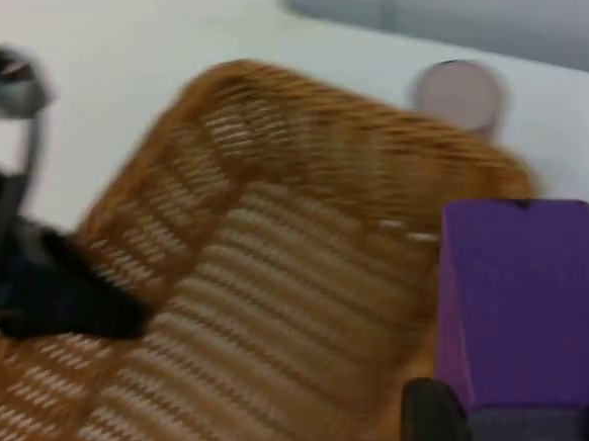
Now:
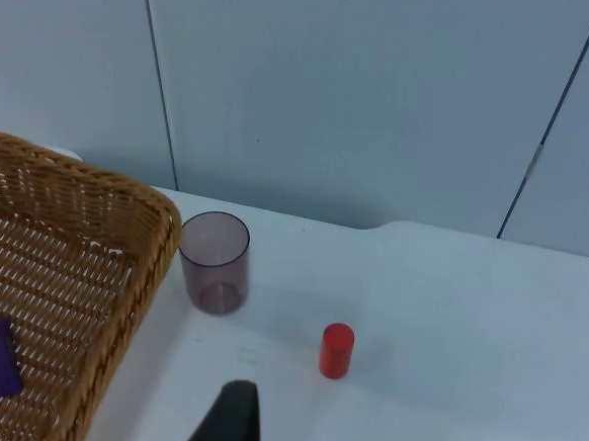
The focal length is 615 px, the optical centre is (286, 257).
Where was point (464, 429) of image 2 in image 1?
out of view
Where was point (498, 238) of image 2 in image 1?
out of view
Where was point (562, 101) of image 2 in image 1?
out of view
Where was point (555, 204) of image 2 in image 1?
out of view
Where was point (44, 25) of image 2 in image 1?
out of view
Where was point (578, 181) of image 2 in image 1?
out of view
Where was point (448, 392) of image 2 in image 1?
out of view
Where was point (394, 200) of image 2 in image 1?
out of view
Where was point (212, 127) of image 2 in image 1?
out of view
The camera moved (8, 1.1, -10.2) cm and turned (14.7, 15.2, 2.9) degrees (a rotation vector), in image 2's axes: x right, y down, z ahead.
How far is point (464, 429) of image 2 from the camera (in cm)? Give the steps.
In image 1: out of view, so can't triangulate
Depth ≈ 58.0 cm
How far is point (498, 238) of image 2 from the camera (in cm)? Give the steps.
In image 1: out of view, so can't triangulate
Depth ≈ 74.0 cm
